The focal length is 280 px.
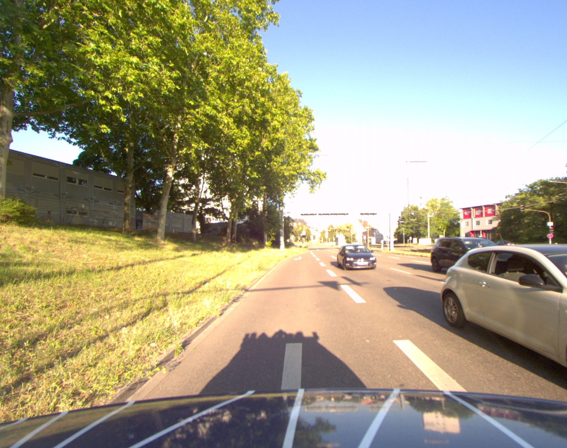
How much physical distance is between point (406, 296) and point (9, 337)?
8.79 m

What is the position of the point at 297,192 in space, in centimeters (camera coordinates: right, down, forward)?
(163, -319, 2987)

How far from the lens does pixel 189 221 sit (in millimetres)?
42050

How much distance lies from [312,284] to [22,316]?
8.38 m

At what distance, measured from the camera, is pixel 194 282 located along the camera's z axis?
11.2 metres

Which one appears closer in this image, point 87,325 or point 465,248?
point 87,325

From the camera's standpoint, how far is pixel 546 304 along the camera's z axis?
2743mm

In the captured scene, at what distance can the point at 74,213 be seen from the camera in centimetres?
2983

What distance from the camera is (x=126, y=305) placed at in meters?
7.08

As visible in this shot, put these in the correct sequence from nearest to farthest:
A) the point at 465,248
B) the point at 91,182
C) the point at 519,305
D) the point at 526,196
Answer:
the point at 519,305
the point at 465,248
the point at 91,182
the point at 526,196

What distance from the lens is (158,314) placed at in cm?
677

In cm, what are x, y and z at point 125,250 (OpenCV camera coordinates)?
(-796, 139, 1486)

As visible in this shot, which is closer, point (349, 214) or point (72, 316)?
point (72, 316)

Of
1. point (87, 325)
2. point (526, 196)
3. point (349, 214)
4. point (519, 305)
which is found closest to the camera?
point (519, 305)

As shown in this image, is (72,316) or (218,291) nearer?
(72,316)

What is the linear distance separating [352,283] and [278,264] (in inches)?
473

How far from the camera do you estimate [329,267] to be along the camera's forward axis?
59.7 feet

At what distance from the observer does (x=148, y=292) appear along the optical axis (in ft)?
28.0

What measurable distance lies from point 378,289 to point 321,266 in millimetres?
9419

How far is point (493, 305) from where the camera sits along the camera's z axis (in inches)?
140

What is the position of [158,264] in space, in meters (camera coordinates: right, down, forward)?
(-5.69, 1.91, 13.32)

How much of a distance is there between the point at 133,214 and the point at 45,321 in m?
30.7

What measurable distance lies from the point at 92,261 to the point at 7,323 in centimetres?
641
